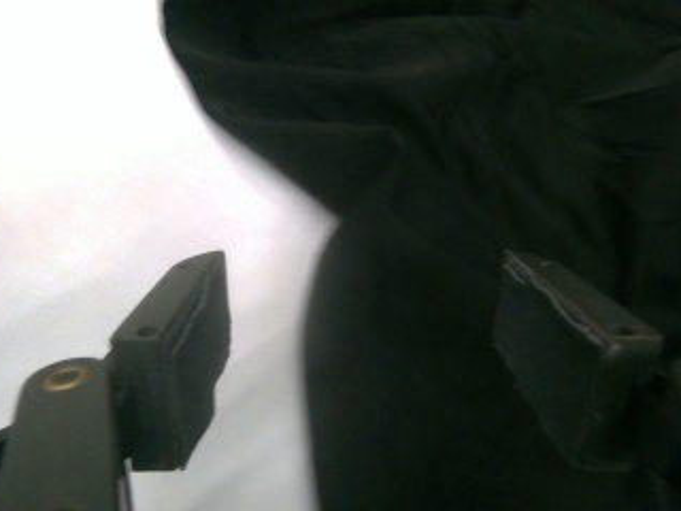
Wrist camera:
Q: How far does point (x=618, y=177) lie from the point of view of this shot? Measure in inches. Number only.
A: 7.6
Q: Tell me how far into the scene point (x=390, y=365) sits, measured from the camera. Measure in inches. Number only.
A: 4.9
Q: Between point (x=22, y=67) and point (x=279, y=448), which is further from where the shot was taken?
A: point (x=22, y=67)
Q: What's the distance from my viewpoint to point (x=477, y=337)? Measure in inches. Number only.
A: 5.3
